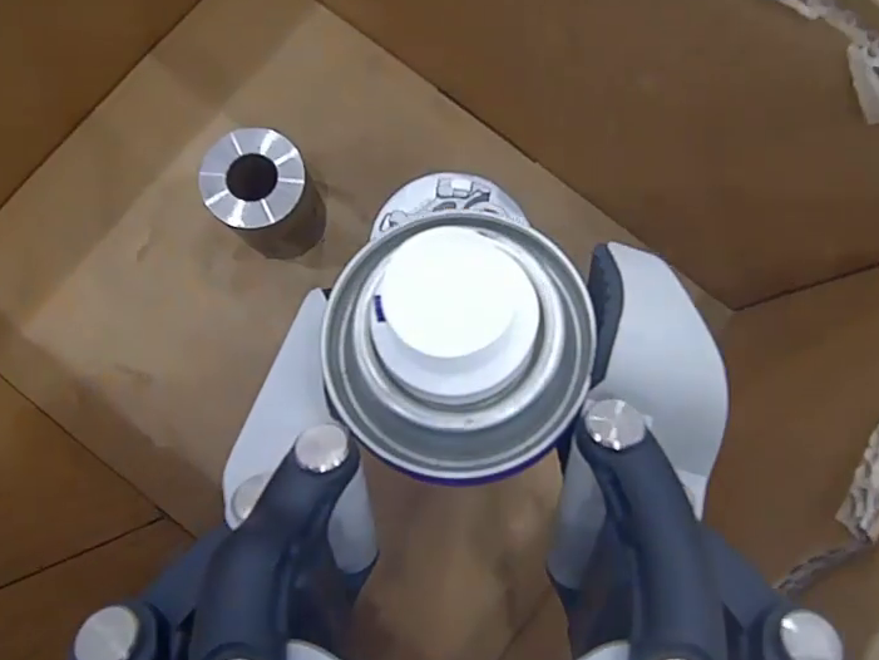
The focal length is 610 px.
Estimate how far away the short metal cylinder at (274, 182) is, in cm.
21.7
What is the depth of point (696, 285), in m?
0.28
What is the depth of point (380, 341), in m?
0.09
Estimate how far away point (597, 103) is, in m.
0.21
